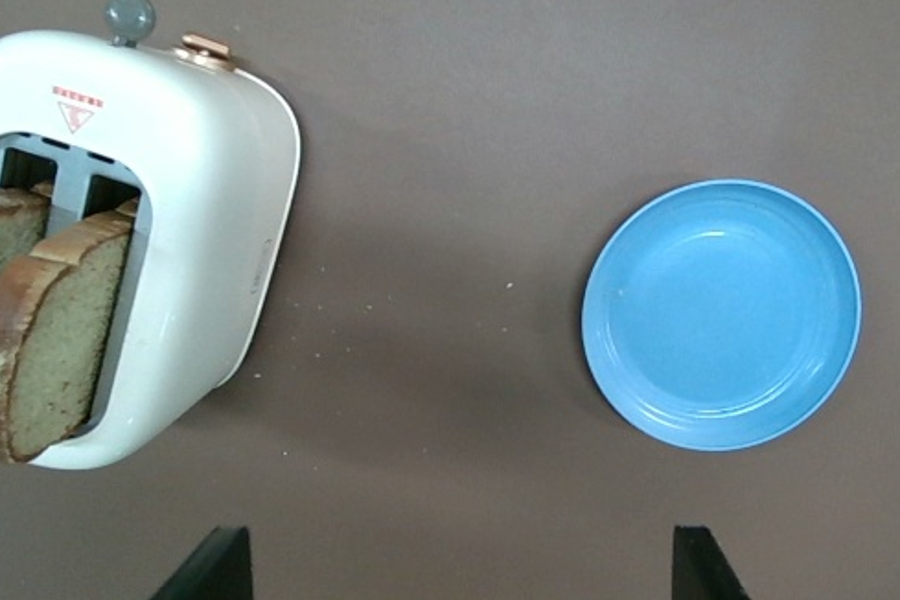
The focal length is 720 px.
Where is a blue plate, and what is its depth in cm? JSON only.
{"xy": [722, 295], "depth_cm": 52.3}
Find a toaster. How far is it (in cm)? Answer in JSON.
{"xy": [118, 120], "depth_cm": 33.8}
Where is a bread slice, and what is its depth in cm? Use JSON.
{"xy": [32, 369], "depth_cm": 30.2}
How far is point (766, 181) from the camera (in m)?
0.515
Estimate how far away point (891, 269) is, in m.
0.529
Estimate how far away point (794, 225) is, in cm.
50.6
